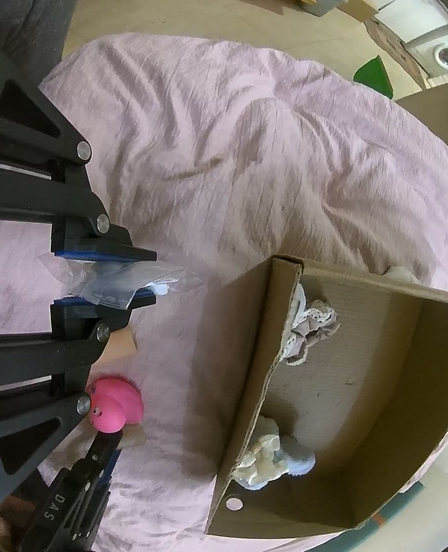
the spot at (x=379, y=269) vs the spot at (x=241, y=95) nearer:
spot at (x=241, y=95)
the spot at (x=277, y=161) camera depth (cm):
16.3
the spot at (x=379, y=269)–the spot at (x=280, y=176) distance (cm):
14.9
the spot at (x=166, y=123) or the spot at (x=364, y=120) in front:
spot at (x=166, y=123)
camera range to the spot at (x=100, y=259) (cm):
8.3
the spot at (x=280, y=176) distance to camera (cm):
16.7
